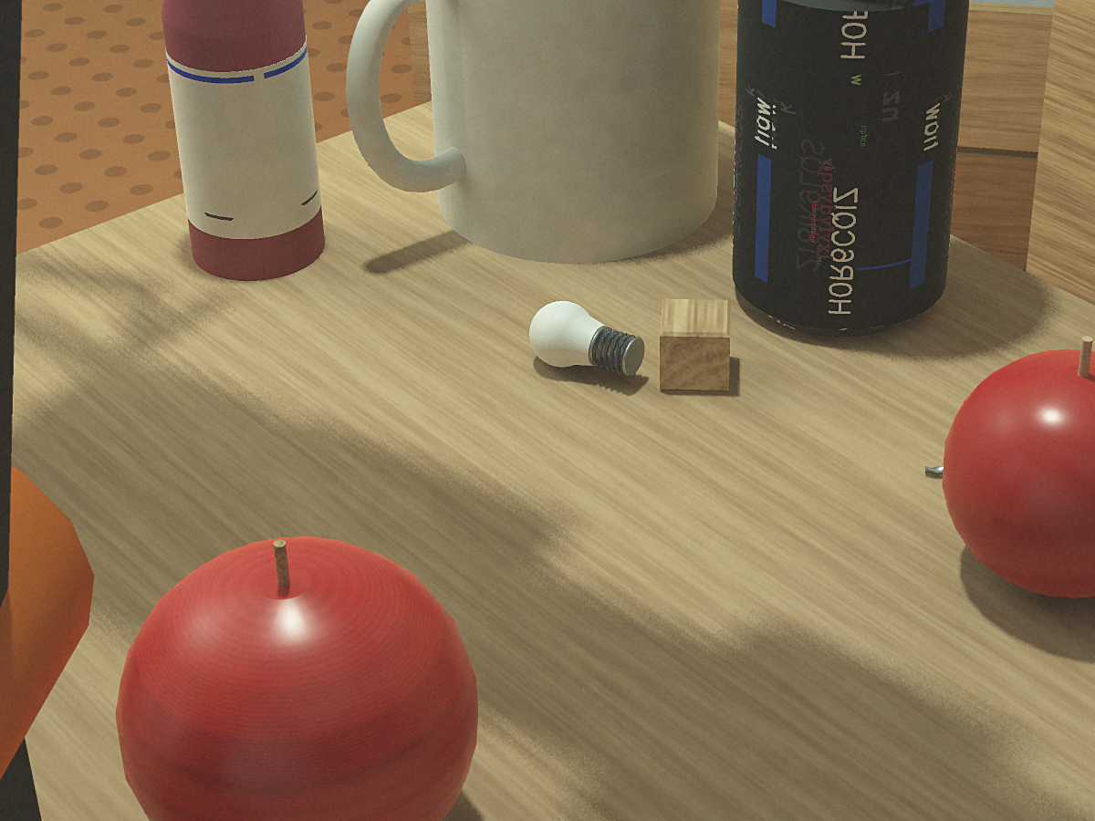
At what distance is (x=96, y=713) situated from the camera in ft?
1.785

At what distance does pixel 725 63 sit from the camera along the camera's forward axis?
161.5cm

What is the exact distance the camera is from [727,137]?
78.4cm

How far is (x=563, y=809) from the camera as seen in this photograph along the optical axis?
0.513 metres

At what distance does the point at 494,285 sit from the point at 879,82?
0.144 m

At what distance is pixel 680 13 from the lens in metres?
0.682

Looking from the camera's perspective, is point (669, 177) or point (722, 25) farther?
point (722, 25)

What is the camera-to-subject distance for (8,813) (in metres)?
0.406

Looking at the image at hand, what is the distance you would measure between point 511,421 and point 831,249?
4.10 inches

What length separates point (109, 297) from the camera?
705 mm

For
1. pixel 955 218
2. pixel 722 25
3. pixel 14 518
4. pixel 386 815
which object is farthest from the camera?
pixel 955 218

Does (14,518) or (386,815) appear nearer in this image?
(14,518)

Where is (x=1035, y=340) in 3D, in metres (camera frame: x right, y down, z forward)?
(0.143, -0.020, 0.671)

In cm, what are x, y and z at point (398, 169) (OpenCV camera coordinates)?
(-4.6, -7.4, 69.8)

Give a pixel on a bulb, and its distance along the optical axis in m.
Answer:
[582, 340], 0.652 m

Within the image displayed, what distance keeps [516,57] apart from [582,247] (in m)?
0.066

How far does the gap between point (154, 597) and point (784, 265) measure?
0.681 ft

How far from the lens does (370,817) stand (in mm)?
460
